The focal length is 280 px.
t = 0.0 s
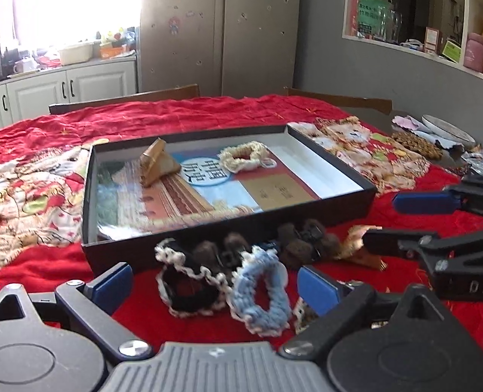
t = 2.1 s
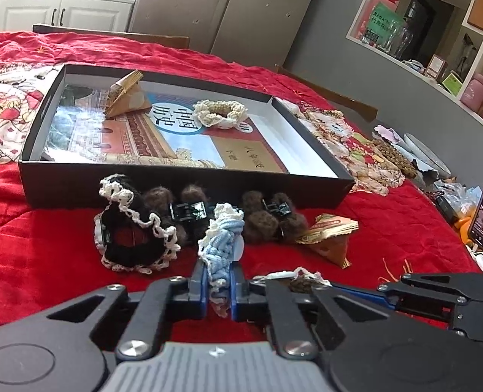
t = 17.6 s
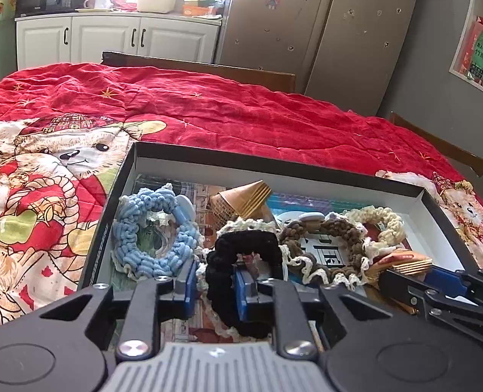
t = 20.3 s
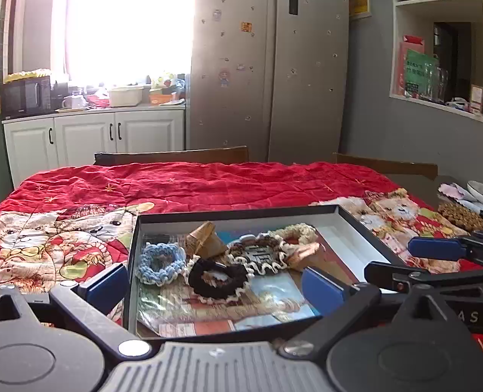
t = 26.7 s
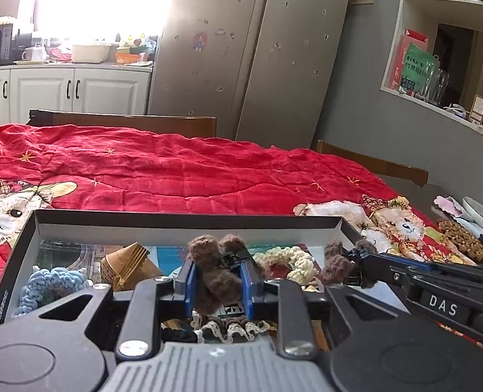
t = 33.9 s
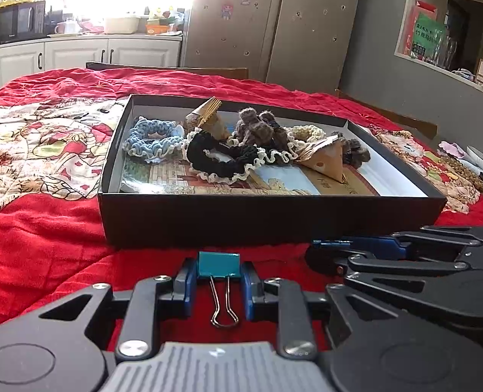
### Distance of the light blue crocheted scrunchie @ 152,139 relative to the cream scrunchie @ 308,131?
0.197 m

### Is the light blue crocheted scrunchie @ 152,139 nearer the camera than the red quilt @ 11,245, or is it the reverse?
the red quilt

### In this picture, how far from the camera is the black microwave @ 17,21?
1.127 m

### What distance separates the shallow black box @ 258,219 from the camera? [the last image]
0.180 m

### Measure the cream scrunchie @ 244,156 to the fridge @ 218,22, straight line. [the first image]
1.241 m

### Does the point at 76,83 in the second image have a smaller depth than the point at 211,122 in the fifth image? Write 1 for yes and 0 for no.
1

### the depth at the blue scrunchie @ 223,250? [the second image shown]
0.147 m

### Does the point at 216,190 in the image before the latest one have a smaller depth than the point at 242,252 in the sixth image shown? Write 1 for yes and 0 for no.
0

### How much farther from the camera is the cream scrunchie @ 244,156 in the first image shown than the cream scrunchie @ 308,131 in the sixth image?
0.061 m

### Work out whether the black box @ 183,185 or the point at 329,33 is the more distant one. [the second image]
the point at 329,33

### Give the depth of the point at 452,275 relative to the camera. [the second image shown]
0.174 m

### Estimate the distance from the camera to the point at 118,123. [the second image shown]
0.276 m

